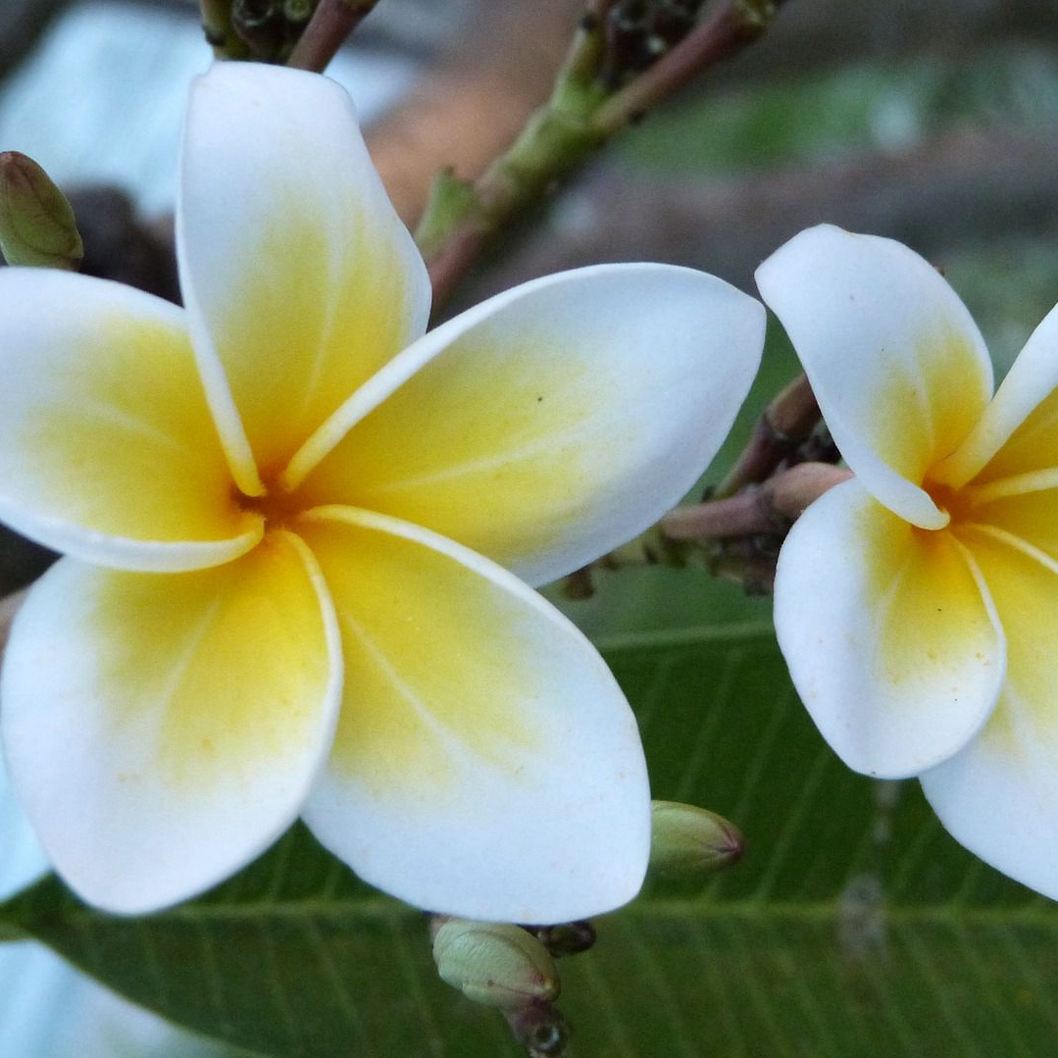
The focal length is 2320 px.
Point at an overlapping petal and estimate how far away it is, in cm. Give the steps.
Position in the image: (546, 415)
Edges: (301, 501), (761, 339)
Size in the image = sqrt((761 - 301)^2 + (501 - 339)^2) = 488 px
True size: about 4.0 cm
Depth = focal length * true size / size in the image = 2320 * 4.0 / 488 = 19.0 cm
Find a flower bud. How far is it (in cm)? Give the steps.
Position in the image: (495, 963)
Edges: (434, 940), (557, 987)
Size in the image = sqrt((557 - 434)^2 + (987 - 940)^2) = 132 px
True size: about 1.1 cm
Depth = focal length * true size / size in the image = 2320 * 1.1 / 132 = 19.3 cm
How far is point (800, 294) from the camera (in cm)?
18.5
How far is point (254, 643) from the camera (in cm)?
18.5
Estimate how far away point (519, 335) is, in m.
0.186
